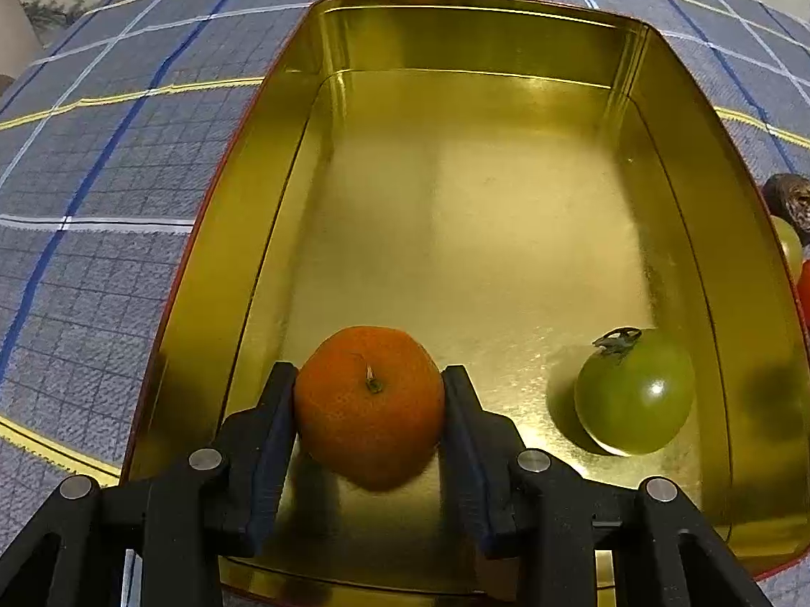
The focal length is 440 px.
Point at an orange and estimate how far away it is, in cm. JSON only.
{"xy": [371, 391], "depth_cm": 9.8}
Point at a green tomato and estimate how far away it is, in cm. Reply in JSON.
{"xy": [634, 388], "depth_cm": 9.7}
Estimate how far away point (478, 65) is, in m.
0.215
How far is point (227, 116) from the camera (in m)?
0.224
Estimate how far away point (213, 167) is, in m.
0.201
